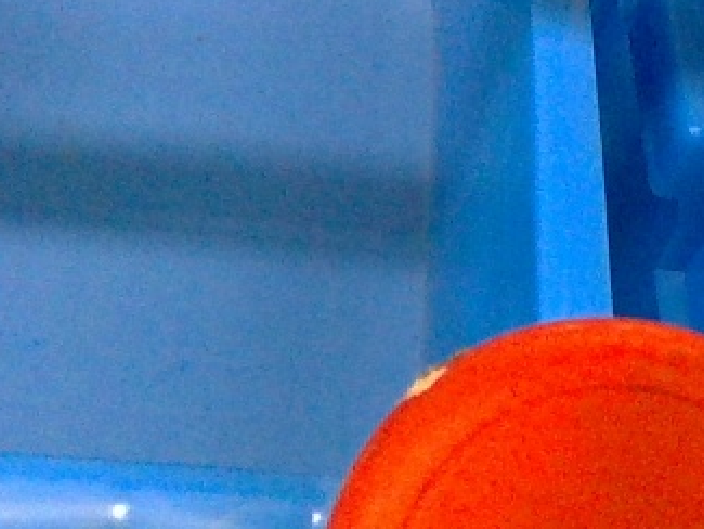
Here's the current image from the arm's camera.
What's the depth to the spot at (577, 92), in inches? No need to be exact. 8 inches.
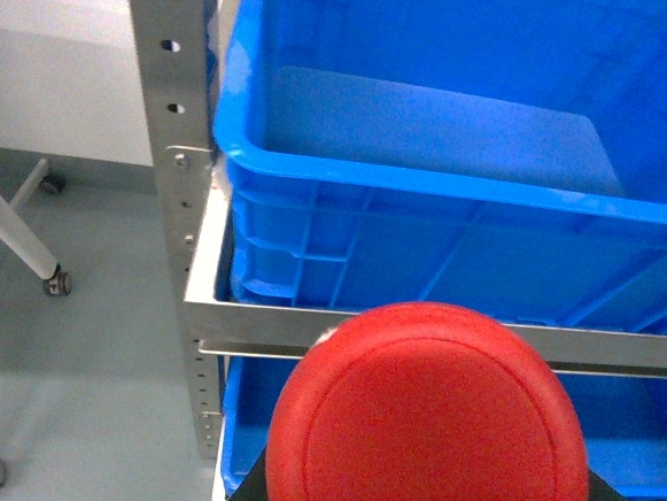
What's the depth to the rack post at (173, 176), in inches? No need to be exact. 16 inches.
